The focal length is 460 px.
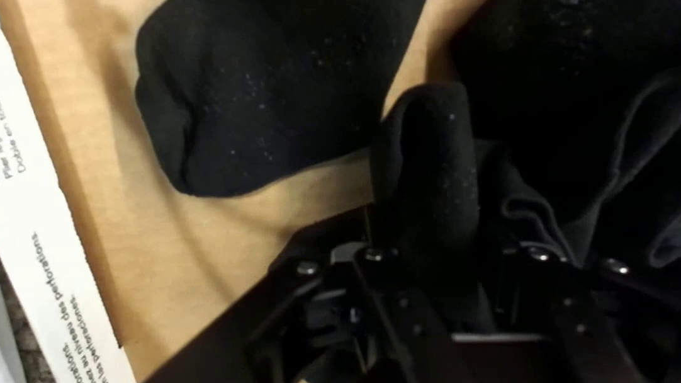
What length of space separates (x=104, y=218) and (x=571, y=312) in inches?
6.85

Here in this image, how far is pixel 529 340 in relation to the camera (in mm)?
96

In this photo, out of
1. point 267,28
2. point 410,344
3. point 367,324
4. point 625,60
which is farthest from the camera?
point 267,28

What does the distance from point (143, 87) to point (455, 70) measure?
11.3 cm

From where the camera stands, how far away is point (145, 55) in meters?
0.159

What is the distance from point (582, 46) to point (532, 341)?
9.2 cm

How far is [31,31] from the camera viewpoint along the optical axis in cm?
16.5

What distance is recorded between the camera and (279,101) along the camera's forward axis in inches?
6.51

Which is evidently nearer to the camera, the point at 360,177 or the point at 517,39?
the point at 517,39

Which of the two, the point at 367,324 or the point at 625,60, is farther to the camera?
the point at 625,60

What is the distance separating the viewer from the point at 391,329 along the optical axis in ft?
0.295

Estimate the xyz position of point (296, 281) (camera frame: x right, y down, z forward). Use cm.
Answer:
(-1.1, 2.2, 11.4)

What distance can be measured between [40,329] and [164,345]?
0.185ft

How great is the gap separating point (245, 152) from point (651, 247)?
0.464 feet

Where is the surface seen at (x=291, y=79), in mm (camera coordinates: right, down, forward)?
(-17, -39, 161)

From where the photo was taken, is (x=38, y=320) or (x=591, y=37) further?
(x=38, y=320)

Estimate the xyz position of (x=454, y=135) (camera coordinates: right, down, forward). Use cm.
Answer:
(3.3, -1.6, 13.3)

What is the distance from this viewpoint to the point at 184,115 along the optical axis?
167mm

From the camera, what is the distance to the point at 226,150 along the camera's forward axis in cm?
17.0

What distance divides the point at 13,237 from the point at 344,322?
4.77 inches

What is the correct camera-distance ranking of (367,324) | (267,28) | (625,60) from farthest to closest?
(267,28) → (625,60) → (367,324)

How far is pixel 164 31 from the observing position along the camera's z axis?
157 mm

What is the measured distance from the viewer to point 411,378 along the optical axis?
0.075 metres
